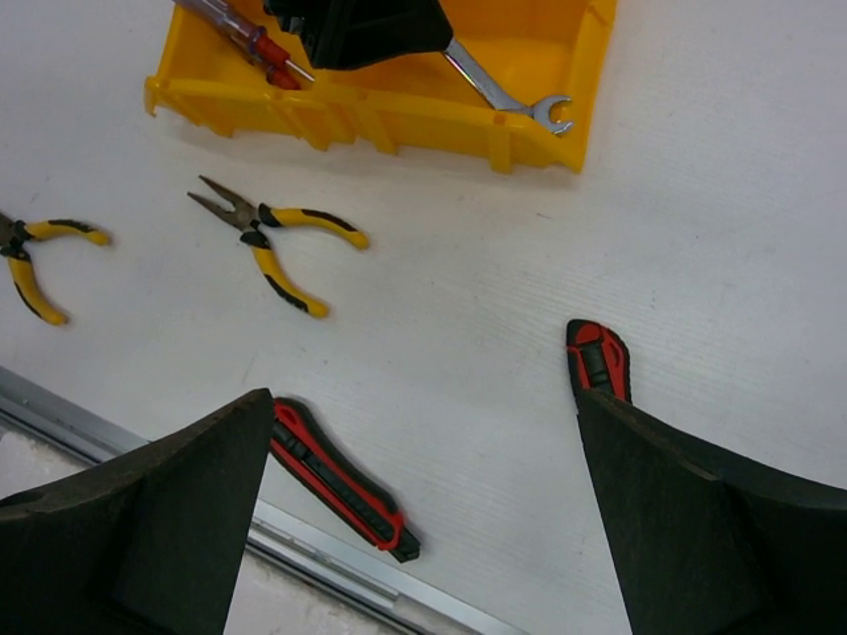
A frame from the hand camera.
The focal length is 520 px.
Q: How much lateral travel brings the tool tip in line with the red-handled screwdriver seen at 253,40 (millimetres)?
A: Just about 131 millimetres left.
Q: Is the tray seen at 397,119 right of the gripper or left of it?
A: Left, as far as I can tell.
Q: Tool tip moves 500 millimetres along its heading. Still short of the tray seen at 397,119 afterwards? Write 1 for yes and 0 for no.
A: 0
